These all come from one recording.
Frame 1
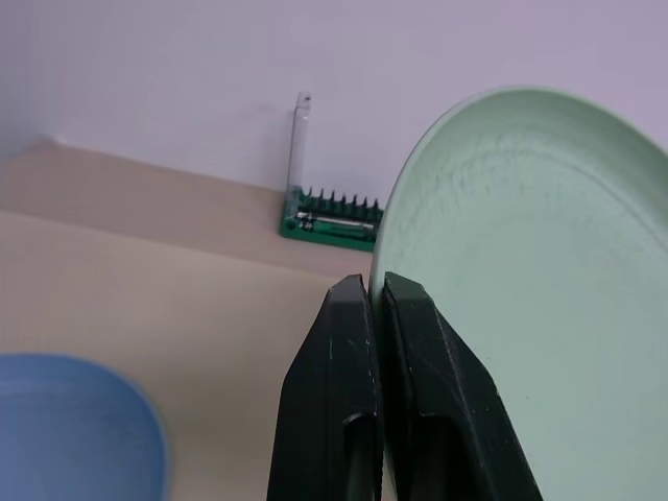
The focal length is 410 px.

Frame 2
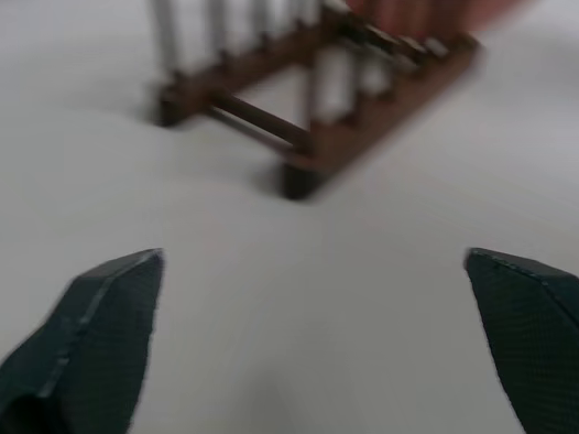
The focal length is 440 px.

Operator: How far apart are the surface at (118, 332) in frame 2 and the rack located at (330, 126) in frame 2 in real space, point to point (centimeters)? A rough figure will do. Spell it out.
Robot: sixteen centimetres
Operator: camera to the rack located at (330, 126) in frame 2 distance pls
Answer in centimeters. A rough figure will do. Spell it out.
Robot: twenty-one centimetres
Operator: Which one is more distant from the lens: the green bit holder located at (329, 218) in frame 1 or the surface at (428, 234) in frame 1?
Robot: the green bit holder located at (329, 218) in frame 1
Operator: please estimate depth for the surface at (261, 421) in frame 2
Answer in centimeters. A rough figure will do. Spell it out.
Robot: eleven centimetres
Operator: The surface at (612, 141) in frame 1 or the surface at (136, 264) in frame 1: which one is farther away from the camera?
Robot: the surface at (136, 264) in frame 1
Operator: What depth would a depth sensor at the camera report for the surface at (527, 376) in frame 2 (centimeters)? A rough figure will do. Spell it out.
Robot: eight centimetres
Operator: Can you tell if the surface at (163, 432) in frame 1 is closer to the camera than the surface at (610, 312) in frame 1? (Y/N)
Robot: N
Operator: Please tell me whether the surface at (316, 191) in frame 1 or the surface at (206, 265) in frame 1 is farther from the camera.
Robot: the surface at (316, 191) in frame 1
